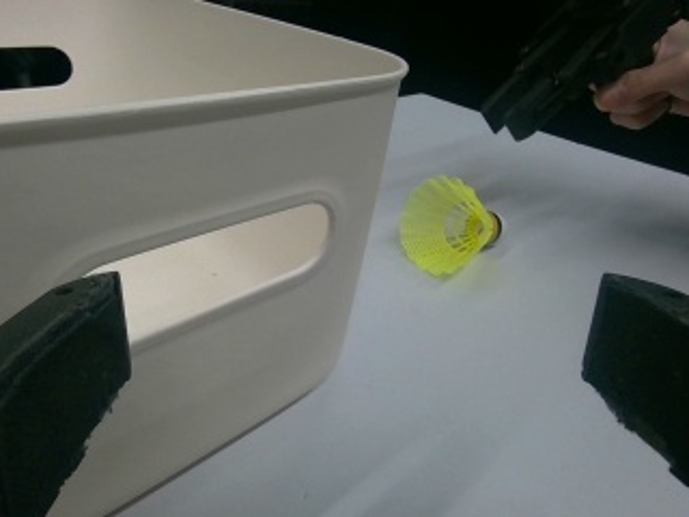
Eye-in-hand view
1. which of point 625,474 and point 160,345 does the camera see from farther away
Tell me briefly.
The more distant is point 625,474.
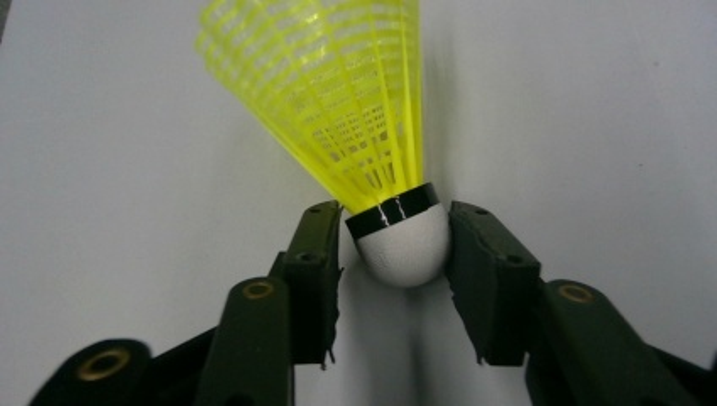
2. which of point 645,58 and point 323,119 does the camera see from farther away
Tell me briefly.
The more distant is point 645,58.
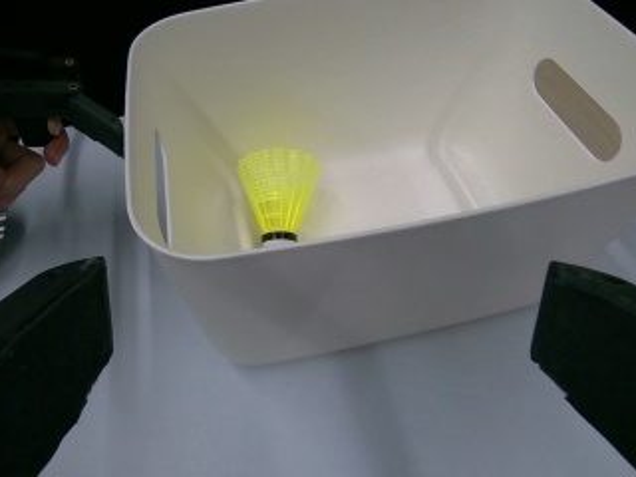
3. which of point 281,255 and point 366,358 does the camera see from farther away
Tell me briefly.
The more distant is point 366,358.
